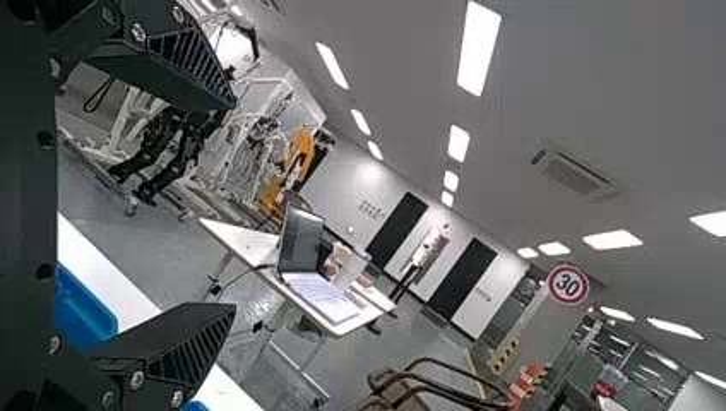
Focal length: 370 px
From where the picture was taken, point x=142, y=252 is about 2.5 m away.
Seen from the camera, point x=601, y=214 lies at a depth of 4.5 m.
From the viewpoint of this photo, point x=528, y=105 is 3.4 m away.
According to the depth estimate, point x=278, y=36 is 6.1 m from the camera.
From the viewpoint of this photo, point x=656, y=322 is 7.0 m away.
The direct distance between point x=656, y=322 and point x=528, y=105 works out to 6.2 m.
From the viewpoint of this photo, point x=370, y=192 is 8.5 m away.
